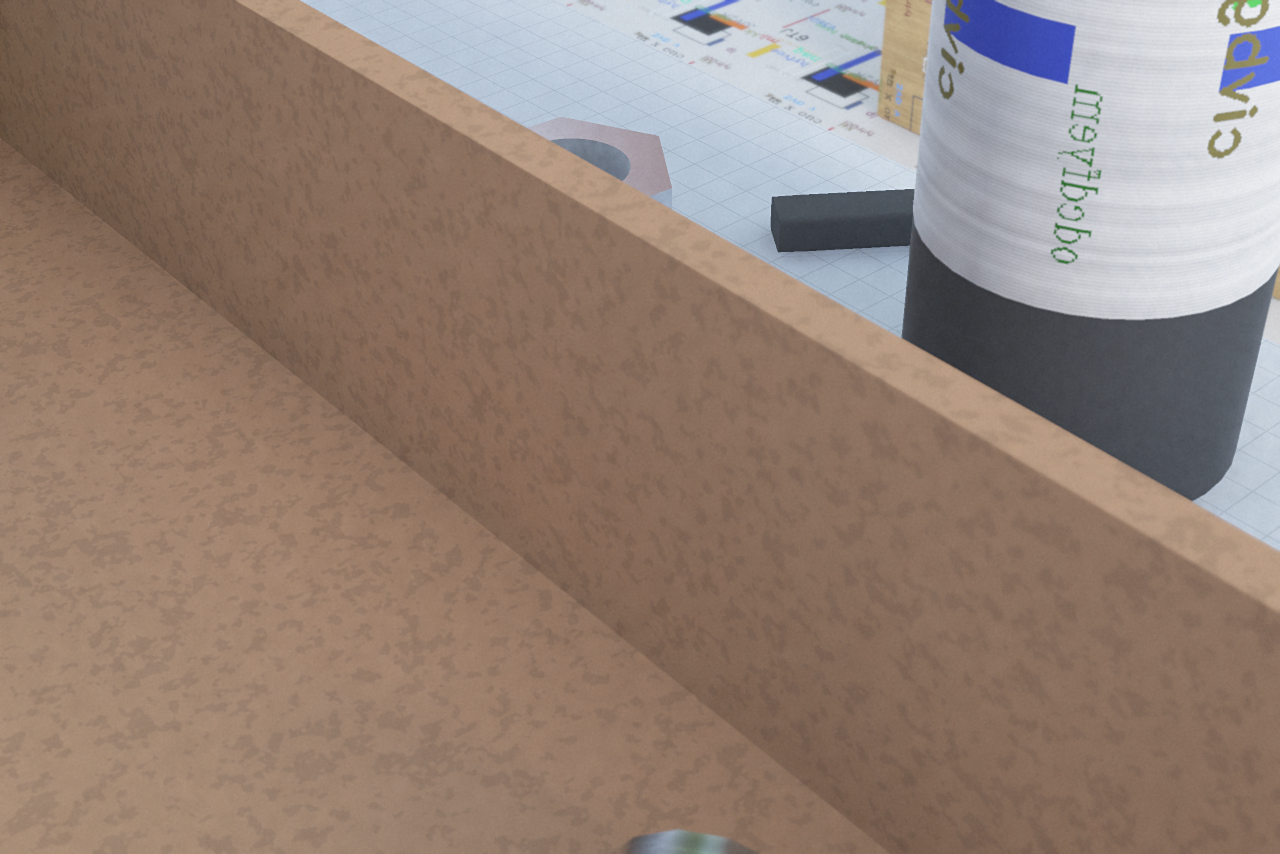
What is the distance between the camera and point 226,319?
0.347 m

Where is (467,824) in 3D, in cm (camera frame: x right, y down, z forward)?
(-2.3, 5.4, 24.5)

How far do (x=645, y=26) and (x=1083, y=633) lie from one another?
2138mm

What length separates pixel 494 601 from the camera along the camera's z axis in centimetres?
28.1

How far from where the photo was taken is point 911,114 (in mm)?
2012

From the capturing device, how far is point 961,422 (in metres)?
0.196

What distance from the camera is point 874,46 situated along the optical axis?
2.213 metres

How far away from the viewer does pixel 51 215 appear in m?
0.380

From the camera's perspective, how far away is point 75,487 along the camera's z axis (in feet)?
1.001

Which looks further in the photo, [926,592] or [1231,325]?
[1231,325]

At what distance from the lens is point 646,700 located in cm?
26.3

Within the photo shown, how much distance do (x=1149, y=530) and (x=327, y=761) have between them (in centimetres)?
12.5

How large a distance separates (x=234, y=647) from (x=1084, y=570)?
0.451 ft

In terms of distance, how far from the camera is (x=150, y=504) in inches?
11.86

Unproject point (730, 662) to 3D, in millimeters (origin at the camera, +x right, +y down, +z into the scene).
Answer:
(13, 33, 252)

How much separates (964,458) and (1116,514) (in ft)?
0.065

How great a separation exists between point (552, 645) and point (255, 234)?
0.324 feet

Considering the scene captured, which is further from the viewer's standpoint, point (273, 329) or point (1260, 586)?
point (273, 329)

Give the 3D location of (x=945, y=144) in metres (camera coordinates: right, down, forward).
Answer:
(0.047, -0.044, 0.281)

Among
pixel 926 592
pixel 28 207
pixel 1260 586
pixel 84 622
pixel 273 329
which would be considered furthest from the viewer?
pixel 28 207

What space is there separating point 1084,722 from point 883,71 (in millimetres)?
1883

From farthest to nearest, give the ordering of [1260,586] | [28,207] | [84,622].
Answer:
[28,207], [84,622], [1260,586]
